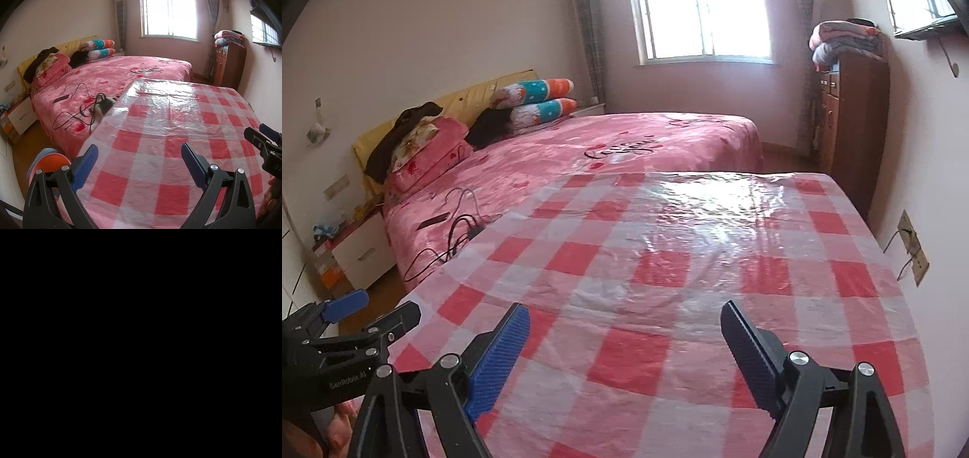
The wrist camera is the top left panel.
distance from camera to the phone near [61, 98] (cm) = 65.8
depth of the pink cover near [114, 75] (cm) = 89.3
closer one (the red-and-white checked plastic cloth near [176, 123], pixel [209, 173]) = pixel [209, 173]
